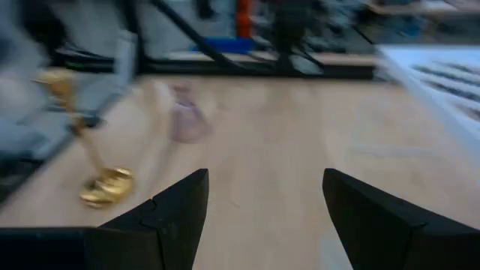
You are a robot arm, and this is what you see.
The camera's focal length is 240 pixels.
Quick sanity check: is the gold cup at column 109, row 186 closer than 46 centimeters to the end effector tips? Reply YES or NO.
YES
